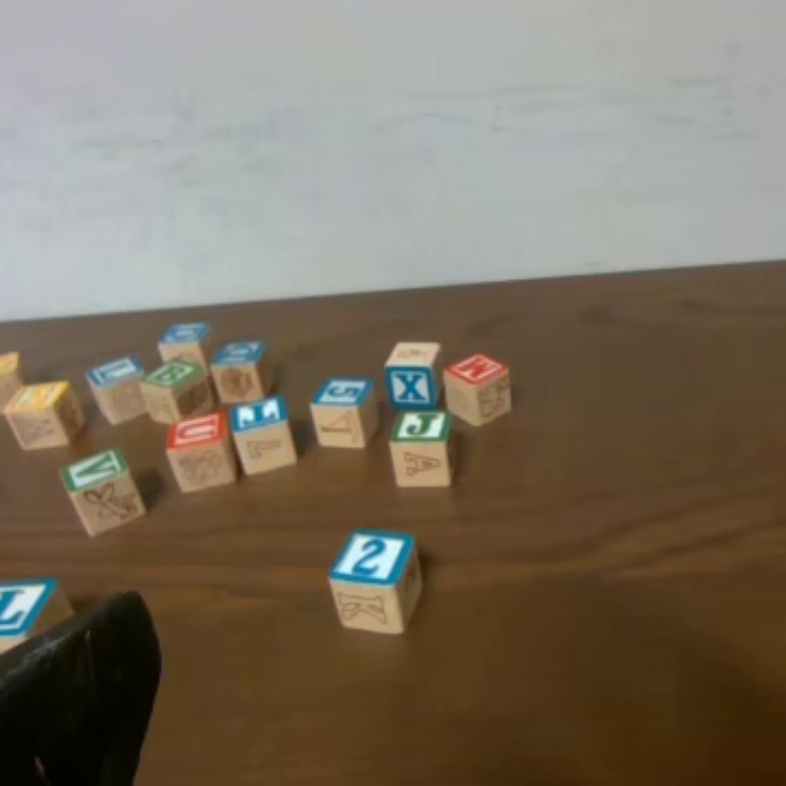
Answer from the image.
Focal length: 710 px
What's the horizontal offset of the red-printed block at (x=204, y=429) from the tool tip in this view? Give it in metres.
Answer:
left by 0.166
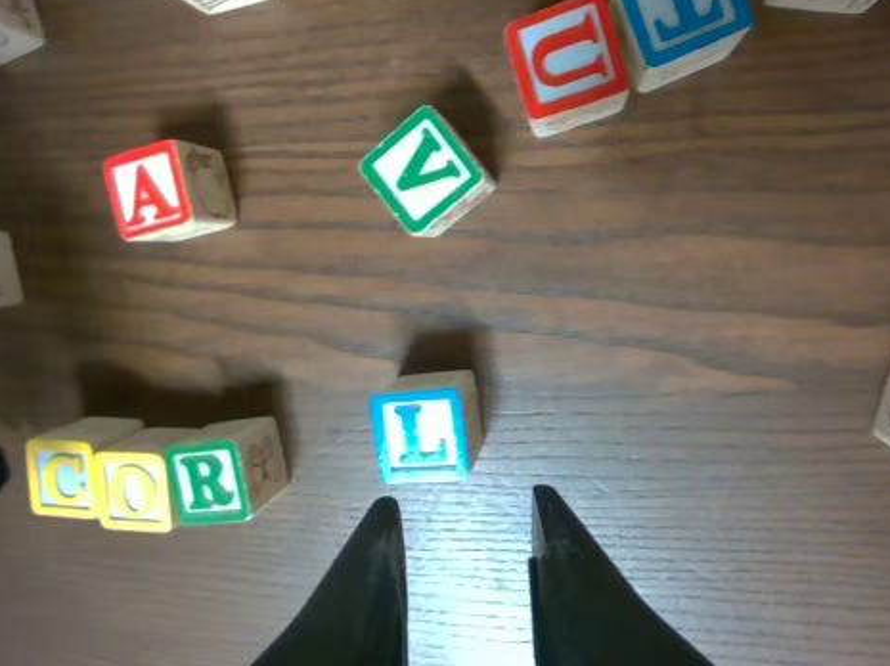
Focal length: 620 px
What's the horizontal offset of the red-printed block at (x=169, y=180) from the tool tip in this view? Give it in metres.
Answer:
left by 0.095
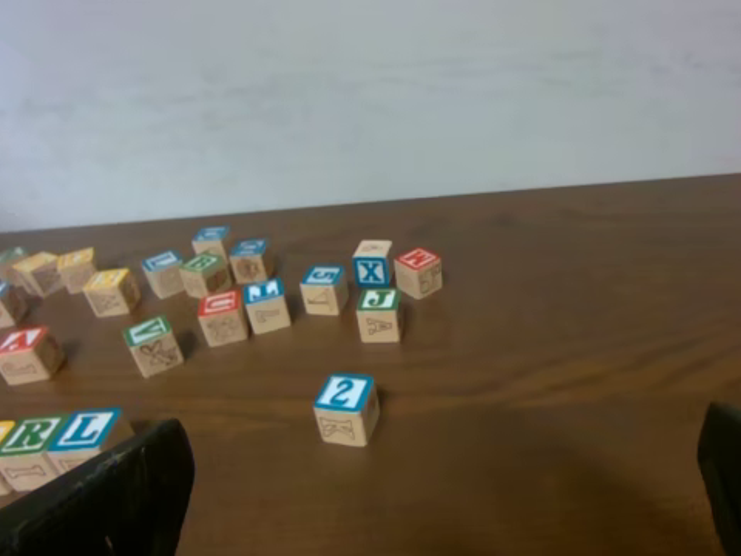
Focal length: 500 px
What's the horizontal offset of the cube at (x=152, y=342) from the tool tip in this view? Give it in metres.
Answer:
left by 0.204
